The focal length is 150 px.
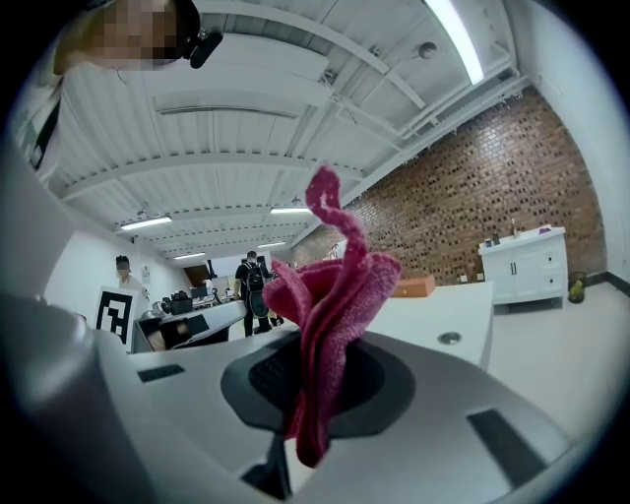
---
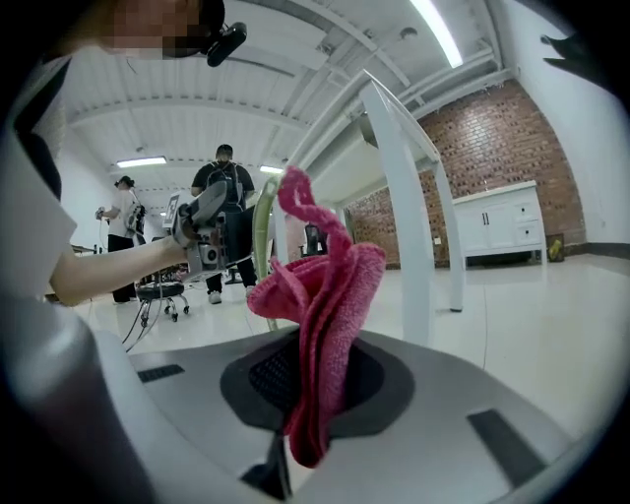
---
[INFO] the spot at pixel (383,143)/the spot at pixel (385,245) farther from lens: the spot at pixel (385,245)
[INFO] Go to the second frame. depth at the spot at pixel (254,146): 2.70 metres
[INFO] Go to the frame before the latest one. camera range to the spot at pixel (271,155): 2.03 metres
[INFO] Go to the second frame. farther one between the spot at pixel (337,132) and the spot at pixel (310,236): the spot at pixel (310,236)
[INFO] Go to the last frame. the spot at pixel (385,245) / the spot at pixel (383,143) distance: 2.53 metres
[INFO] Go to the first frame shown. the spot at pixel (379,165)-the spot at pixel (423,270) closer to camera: the spot at pixel (423,270)
